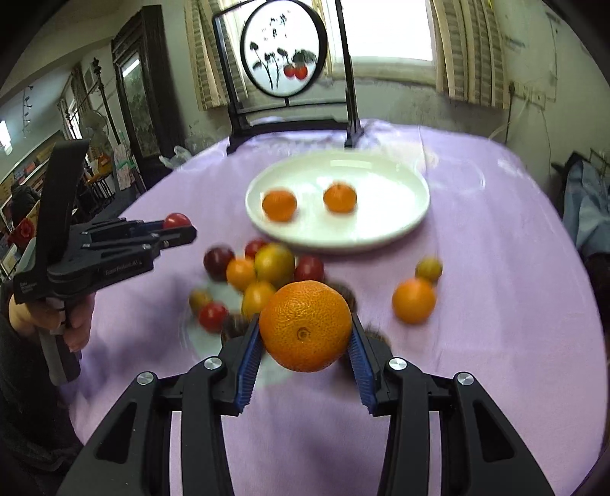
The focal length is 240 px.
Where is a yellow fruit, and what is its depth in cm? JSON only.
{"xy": [274, 260], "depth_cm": 20.8}
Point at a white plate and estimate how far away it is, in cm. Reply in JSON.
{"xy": [392, 193], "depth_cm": 32.1}
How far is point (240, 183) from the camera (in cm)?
42.7
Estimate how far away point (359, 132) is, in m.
0.52
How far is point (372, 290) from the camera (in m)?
0.22
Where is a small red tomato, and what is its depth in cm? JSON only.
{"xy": [212, 314], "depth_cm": 19.9}
